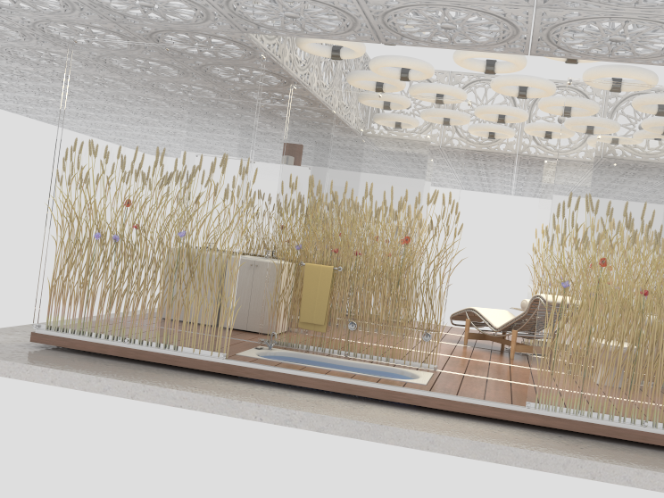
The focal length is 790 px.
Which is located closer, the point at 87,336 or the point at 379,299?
the point at 87,336

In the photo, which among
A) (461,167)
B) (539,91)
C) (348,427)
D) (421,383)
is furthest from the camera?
(539,91)

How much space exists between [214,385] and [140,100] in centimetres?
254

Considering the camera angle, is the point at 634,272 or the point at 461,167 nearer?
the point at 634,272

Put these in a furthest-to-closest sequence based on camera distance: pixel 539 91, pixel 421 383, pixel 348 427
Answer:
pixel 539 91
pixel 421 383
pixel 348 427

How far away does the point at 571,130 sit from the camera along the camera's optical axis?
20.1 feet

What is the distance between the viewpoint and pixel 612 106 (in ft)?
19.9

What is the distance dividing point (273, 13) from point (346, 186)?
2130 millimetres

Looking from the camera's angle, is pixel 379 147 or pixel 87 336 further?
pixel 379 147

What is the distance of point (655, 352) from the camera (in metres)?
5.96

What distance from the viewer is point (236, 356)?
6.95 meters

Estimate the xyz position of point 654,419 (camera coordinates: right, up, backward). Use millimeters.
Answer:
(2451, -1299, -5955)

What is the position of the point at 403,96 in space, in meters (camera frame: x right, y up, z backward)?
(0.70, 1.48, -7.67)

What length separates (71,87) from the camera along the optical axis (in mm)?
7040

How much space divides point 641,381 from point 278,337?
347cm

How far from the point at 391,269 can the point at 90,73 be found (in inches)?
129

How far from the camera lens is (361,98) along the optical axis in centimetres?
776

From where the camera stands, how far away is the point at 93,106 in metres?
6.99

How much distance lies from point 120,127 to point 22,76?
4.82 m

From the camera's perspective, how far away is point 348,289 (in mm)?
7750

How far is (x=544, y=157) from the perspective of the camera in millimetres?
12282

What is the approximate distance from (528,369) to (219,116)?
4267 mm

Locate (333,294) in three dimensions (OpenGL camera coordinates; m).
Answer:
(0.01, -0.45, -7.78)
